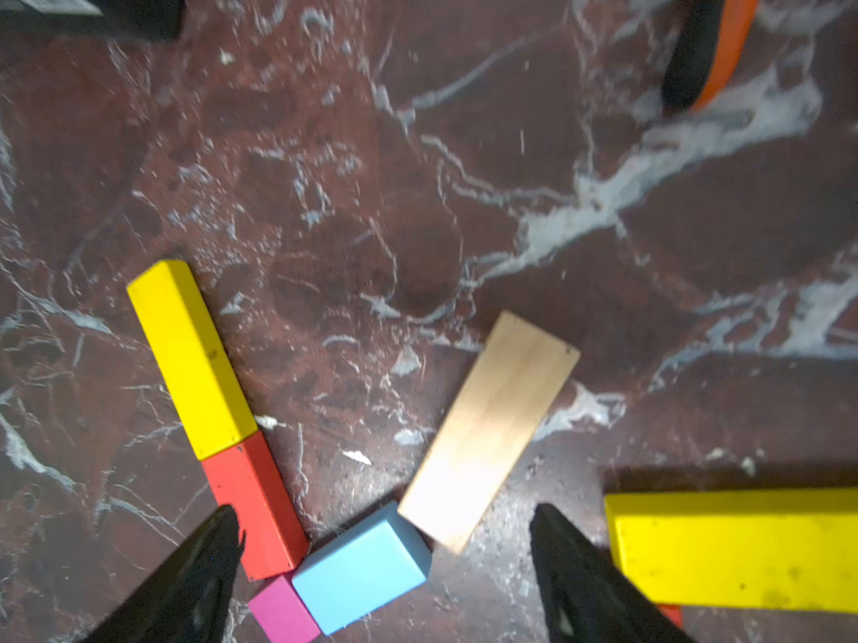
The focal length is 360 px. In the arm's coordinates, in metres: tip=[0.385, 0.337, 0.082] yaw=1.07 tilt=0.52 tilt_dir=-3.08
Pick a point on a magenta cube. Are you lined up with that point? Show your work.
Magenta cube: at (282, 612)
Going straight down, the gripper lands at: (428, 434)
Error right in the picture ≈ -0.067 m
Error up in the picture ≈ -0.083 m
Picture right, in the arm's axes = (cos(yaw), sin(yaw)) = (cos(1.07), sin(1.07)) = (0.480, 0.877)
Picture up, in the arm's axes = (-sin(yaw), cos(yaw)) = (-0.877, 0.480)
Move = error right · picture right + error up · picture up = -0.067 · (0.480, 0.877) + (-0.083) · (-0.877, 0.480) = (0.041, -0.099) m
New position = tip + move = (0.385, 0.337) + (0.041, -0.099) = (0.426, 0.238) m
Length of the move = √(0.041² + (-0.099)²) = 0.107 m
Lined up (within 0.02 m)? 0.107 ≥ 0.02, so no
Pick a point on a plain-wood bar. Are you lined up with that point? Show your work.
Plain-wood bar: at (489, 428)
Going straight down, the gripper lands at: (428, 434)
Error right in the picture ≈ 0.026 m
Error up in the picture ≈ 0.010 m
Picture right, in the arm's axes = (cos(yaw), sin(yaw)) = (cos(1.07), sin(1.07)) = (0.480, 0.877)
Picture up, in the arm's axes = (-sin(yaw), cos(yaw)) = (-0.877, 0.480)
Move = error right · picture right + error up · picture up = 0.026 · (0.480, 0.877) + 0.010 · (-0.877, 0.480) = (0.004, 0.028) m
New position = tip + move = (0.385, 0.337) + (0.004, 0.028) = (0.389, 0.365) m
Length of the move = √(0.004² + 0.028²) = 0.028 m
Lined up (within 0.02 m)? 0.028 ≥ 0.02, so no
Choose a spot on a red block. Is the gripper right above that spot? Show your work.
Red block: at (254, 507)
Going straight down, the gripper lands at: (428, 434)
Error right in the picture ≈ -0.080 m
Error up in the picture ≈ -0.037 m
Picture right, in the arm's axes = (cos(yaw), sin(yaw)) = (cos(1.07), sin(1.07)) = (0.480, 0.877)
Picture up, in the arm's axes = (-sin(yaw), cos(yaw)) = (-0.877, 0.480)
Move = error right · picture right + error up · picture up = -0.080 · (0.480, 0.877) + (-0.037) · (-0.877, 0.480) = (-0.006, -0.088) m
New position = tip + move = (0.385, 0.337) + (-0.006, -0.088) = (0.379, 0.249) m
Length of the move = √((-0.006)² + (-0.088)²) = 0.088 m
Lined up (within 0.02 m)? 0.088 ≥ 0.02, so no
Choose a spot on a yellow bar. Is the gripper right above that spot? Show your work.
Yellow bar: at (190, 356)
Going straight down, the gripper lands at: (428, 434)
Error right in the picture ≈ -0.114 m
Error up in the picture ≈ 0.029 m
Picture right, in the arm's axes = (cos(yaw), sin(yaw)) = (cos(1.07), sin(1.07)) = (0.480, 0.877)
Picture up, in the arm's axes = (-sin(yaw), cos(yaw)) = (-0.877, 0.480)
Move = error right · picture right + error up · picture up = -0.114 · (0.480, 0.877) + 0.029 · (-0.877, 0.480) = (-0.080, -0.086) m
New position = tip + move = (0.385, 0.337) + (-0.080, -0.086) = (0.305, 0.251) m
Length of the move = √((-0.080)² + (-0.086)²) = 0.117 m
Lined up (within 0.02 m)? 0.117 ≥ 0.02, so no
